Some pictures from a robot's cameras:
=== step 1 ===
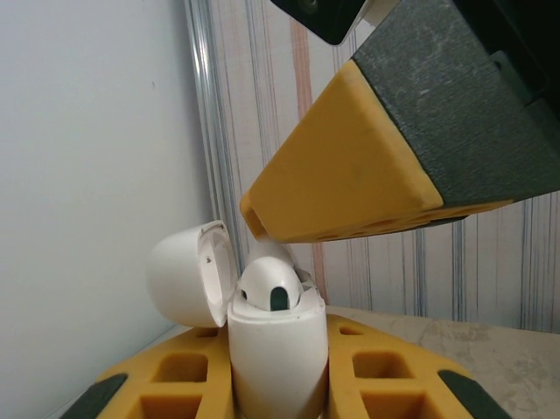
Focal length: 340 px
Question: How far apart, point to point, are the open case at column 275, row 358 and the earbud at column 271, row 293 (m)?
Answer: About 0.012 meters

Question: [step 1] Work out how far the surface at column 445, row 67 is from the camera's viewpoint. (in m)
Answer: About 0.074 meters

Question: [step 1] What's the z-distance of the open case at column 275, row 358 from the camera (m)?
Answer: About 0.063 meters

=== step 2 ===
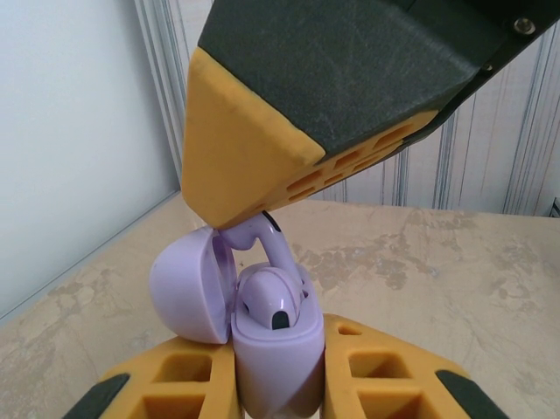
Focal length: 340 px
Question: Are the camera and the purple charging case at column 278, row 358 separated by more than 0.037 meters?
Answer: Yes

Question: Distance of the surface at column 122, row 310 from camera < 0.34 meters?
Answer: No

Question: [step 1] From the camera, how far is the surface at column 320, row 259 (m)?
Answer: About 0.822 meters

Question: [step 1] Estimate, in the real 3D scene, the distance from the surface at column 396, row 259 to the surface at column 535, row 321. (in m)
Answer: About 0.272 meters

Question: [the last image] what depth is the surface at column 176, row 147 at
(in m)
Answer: About 0.787 meters

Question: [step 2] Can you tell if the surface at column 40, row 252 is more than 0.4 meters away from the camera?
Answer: Yes

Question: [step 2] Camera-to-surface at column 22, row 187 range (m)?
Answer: About 0.538 meters

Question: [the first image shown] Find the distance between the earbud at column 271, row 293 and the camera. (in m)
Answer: About 0.068 meters

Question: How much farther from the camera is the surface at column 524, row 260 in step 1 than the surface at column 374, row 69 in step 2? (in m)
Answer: 0.570 meters

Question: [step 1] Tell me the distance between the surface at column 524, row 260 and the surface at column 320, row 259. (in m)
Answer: About 0.405 meters

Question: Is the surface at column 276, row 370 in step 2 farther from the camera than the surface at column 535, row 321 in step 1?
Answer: No

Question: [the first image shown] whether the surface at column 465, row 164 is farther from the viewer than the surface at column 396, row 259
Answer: No

